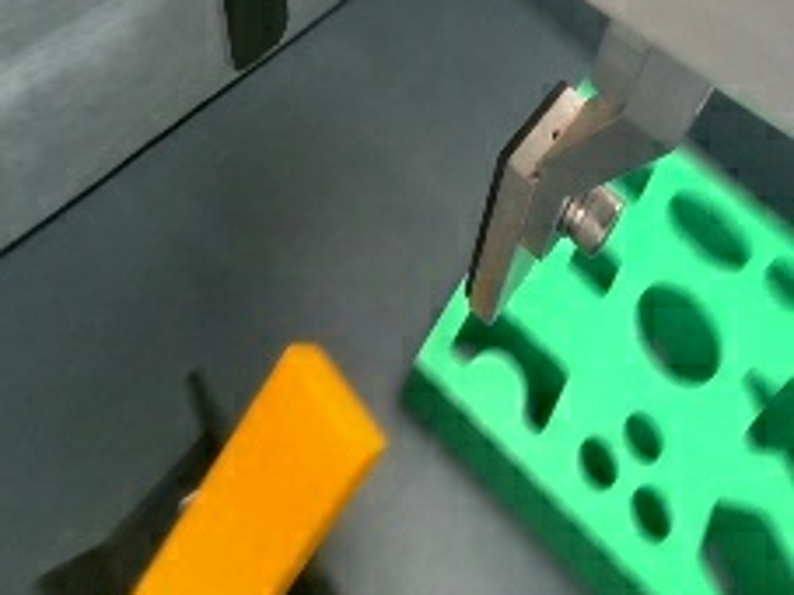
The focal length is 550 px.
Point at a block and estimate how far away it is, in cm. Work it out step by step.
Location: (306, 442)
Endpoints: (188, 504), (296, 575)
Size in pixels = √((296 − 188)² + (575 − 504)²) = 129 px
Real size ≈ 5.6 cm
Depth = focal length × real size / size in pixels = 550 × 5.6 / 129 = 23.9 cm
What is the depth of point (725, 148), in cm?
44.7
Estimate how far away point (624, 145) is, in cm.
9.4
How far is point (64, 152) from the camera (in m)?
0.387
